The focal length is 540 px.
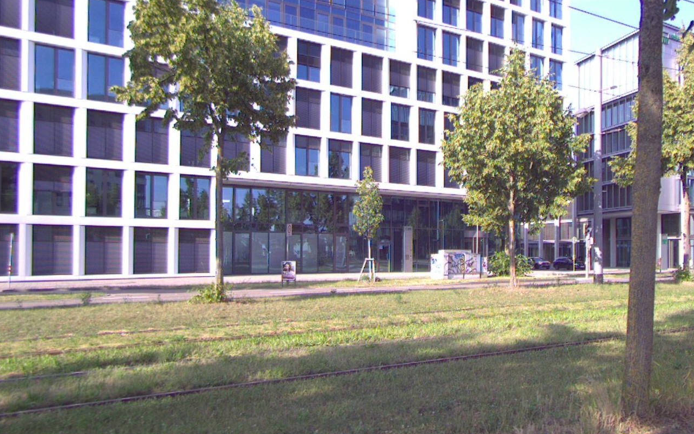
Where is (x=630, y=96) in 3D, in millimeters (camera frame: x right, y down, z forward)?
(2019, -826, 3744)

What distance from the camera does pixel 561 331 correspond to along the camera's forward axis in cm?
857

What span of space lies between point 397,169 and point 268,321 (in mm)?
35078

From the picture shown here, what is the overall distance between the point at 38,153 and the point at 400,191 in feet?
87.2

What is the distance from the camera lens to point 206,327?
9.25 meters

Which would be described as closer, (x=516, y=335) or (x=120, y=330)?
(x=516, y=335)

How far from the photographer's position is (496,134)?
16673 mm

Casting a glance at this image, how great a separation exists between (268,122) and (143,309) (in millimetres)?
5598

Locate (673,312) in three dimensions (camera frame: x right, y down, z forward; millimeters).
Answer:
(6868, 1931, 10824)

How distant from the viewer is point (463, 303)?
1279 cm

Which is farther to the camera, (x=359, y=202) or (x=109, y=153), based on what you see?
(x=109, y=153)

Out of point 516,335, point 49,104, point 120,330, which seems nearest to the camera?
point 516,335

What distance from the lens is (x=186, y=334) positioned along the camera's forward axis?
8.69 meters

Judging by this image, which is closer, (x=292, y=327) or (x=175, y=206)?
(x=292, y=327)

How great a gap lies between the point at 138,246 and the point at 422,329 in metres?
29.6

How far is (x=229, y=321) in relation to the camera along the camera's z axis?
10.1 m

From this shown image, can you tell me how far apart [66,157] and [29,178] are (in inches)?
89.5

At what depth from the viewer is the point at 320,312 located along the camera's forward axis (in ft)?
38.2

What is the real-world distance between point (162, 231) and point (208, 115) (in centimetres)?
2364

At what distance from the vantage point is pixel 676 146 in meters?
20.9

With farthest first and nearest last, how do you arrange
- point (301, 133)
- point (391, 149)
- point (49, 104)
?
point (391, 149), point (301, 133), point (49, 104)

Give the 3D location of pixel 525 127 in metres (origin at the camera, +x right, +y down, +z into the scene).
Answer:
(6.17, -2.97, 18.36)

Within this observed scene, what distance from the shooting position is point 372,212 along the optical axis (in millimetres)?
28228
